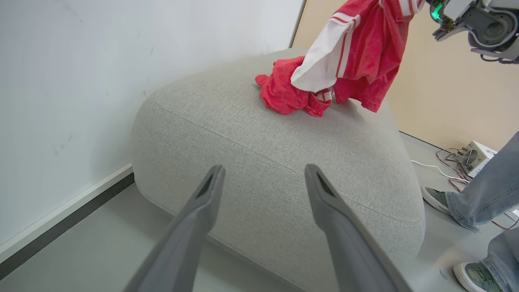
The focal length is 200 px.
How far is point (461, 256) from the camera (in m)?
0.644
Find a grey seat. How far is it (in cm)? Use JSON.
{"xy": [243, 122], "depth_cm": 32.5}
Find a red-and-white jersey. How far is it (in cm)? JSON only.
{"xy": [357, 49], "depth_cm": 30.9}
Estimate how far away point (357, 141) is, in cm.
34.3
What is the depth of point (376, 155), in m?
0.332
